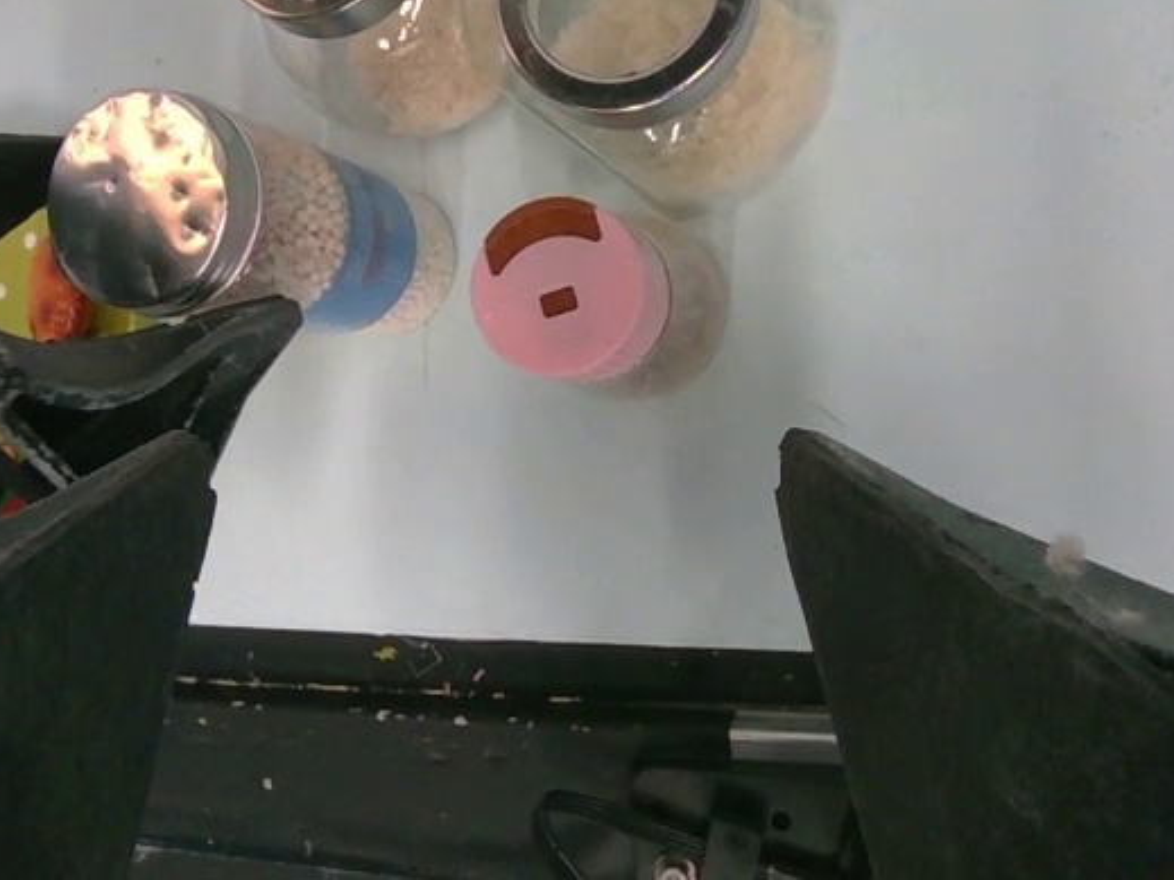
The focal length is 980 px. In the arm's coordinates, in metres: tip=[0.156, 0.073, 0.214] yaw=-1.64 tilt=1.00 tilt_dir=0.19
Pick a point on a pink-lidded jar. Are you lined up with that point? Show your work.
Pink-lidded jar: pixel (598, 292)
Going straight down, the gripper lands at: (708, 425)
Gap right in the picture ≈ -0.010 m
Gap up in the picture ≈ 0.035 m
Picture right, in the arm's axes = (cos(yaw), sin(yaw)) = (cos(-1.64), sin(-1.64)) = (-0.069, -0.998)
Picture up, in the arm's axes = (-sin(yaw), cos(yaw)) = (0.998, -0.069)
Move = gap right · picture right + gap up · picture up = -0.010 · (-0.069, -0.998) + 0.035 · (0.998, -0.069) = (0.036, 0.008) m
Target = tip + move = (0.156, 0.073) + (0.036, 0.008) = (0.192, 0.081) m
Length of the move = √(0.036² + 0.008²) = 0.037 m
Lined up (within 0.02 m)? 0.037 ≥ 0.02, so no
